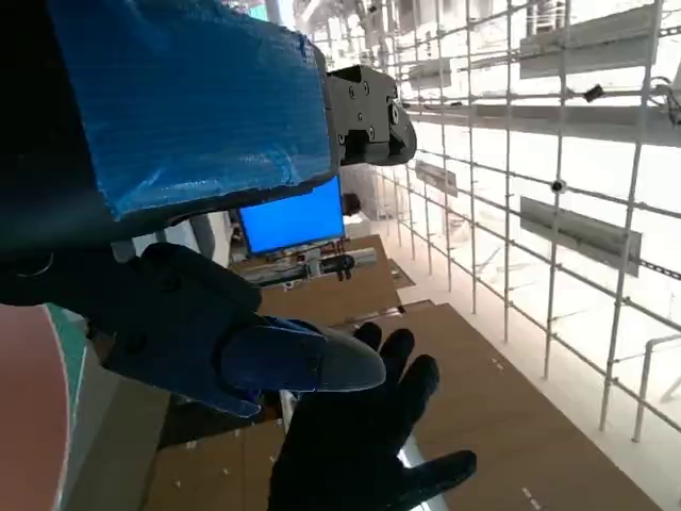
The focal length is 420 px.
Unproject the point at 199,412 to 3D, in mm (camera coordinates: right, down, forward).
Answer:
(-903, 997, 2685)

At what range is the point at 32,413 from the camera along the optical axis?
0.889ft

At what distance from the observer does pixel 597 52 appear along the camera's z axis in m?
2.32

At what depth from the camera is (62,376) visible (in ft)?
0.94

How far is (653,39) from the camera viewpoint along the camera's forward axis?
2.02 metres

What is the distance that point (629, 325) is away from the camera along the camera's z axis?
103.85 inches

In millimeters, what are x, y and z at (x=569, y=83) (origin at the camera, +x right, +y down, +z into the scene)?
(1432, -1084, 2565)

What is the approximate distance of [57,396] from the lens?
0.28 m

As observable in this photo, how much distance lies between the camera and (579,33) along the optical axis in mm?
2399

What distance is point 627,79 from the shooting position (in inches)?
87.54

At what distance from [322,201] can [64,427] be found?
109.0cm

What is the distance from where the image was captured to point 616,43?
86.56 inches

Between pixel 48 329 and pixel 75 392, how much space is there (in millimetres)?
228

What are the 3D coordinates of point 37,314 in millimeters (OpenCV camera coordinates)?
(-202, 38, 277)
